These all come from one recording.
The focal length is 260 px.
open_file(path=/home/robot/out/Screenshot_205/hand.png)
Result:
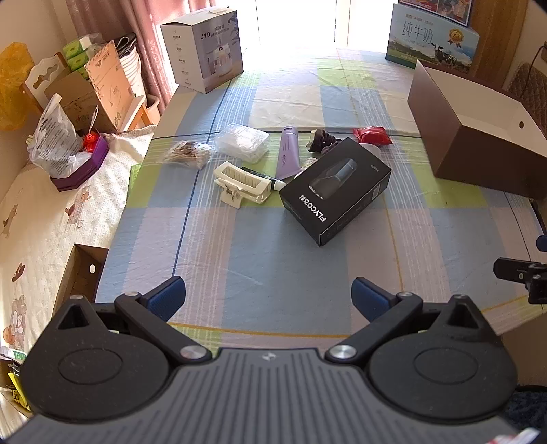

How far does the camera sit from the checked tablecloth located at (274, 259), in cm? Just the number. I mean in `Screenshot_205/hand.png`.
31.9
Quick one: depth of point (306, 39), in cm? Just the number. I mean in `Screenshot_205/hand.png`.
153.2
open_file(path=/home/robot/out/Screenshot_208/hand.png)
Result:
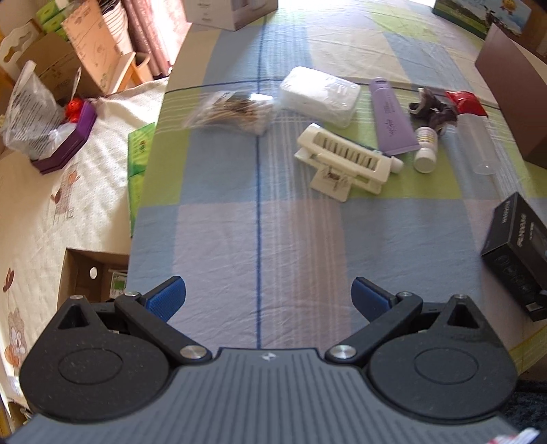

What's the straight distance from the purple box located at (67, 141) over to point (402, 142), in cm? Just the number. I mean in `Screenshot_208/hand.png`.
88.4
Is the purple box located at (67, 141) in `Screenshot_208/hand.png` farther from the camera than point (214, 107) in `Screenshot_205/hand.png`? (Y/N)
Y.
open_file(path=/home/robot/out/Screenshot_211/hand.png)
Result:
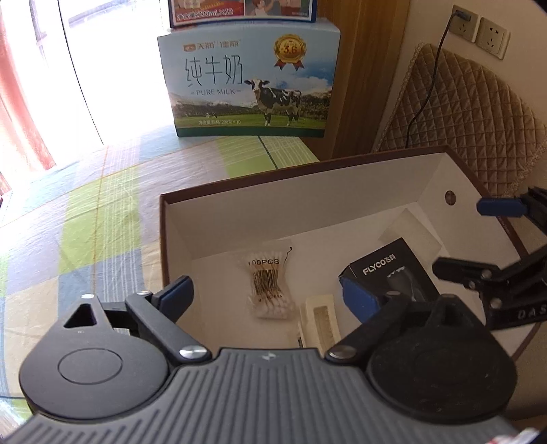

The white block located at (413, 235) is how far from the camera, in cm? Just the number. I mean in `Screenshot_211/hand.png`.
30.7
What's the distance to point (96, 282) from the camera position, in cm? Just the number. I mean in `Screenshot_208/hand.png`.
46.1
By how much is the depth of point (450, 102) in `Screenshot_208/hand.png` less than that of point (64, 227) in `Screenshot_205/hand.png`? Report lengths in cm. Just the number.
44.2
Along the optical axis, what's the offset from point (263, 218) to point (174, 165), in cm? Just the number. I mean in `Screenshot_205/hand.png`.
7.3
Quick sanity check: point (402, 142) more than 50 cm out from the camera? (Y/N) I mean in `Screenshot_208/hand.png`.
N.
